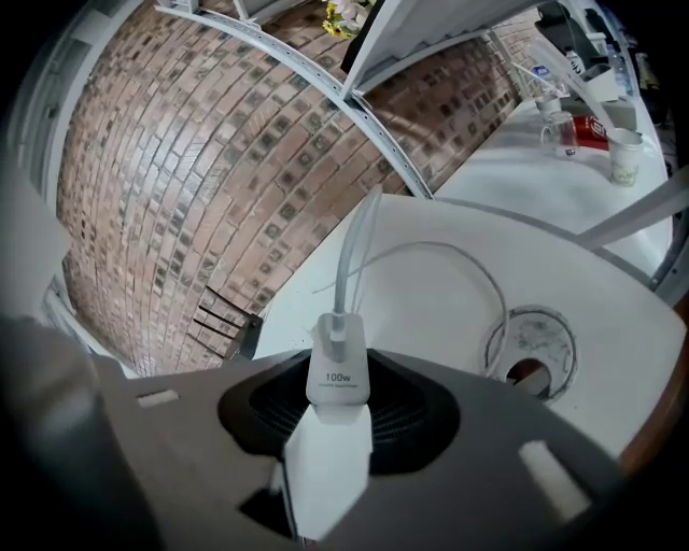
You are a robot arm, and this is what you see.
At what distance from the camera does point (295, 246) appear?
The depth is 52.1 centimetres.
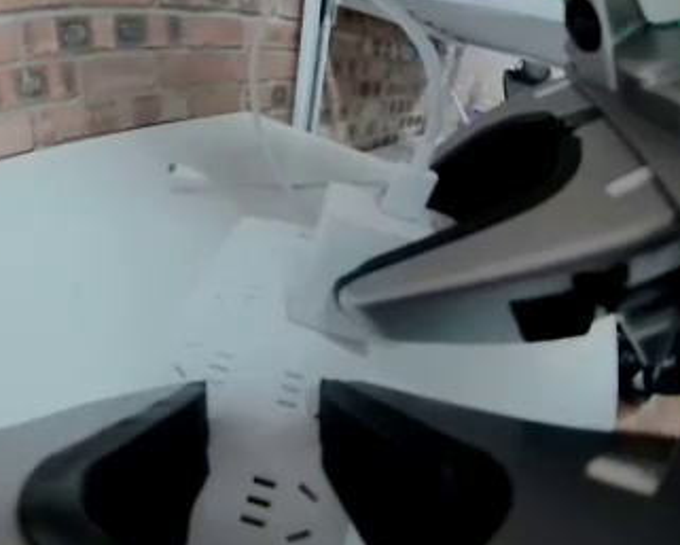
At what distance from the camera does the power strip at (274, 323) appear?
The depth is 14.9 centimetres.
